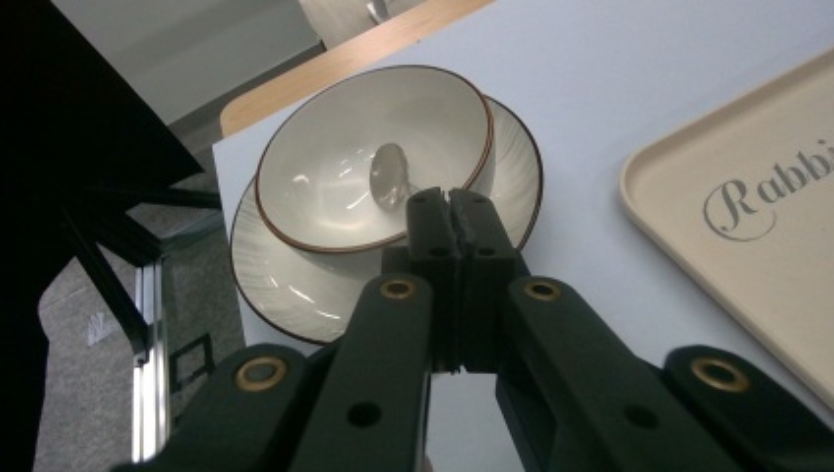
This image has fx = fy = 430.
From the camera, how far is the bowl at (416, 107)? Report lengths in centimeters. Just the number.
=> 22.7
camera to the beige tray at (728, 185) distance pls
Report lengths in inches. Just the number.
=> 8.4
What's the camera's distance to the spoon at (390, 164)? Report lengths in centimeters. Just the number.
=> 22.6
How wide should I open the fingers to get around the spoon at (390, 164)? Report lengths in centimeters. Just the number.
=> 2.0
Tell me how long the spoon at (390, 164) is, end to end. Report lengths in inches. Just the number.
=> 1.4
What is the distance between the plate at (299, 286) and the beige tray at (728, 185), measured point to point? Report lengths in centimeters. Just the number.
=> 22.8
